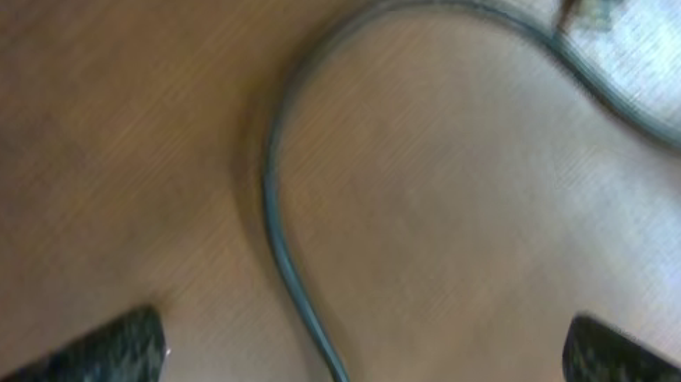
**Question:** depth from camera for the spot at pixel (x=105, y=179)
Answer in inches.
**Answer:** 6.5 in

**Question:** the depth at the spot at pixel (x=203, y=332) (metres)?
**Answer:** 0.183 m

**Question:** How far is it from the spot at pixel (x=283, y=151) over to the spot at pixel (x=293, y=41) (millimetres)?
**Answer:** 40 mm

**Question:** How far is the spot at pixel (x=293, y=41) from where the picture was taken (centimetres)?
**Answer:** 16.3 cm

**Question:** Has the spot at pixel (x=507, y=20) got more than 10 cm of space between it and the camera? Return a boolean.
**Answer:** True

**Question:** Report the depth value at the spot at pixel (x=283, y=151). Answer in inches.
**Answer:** 6.8 in

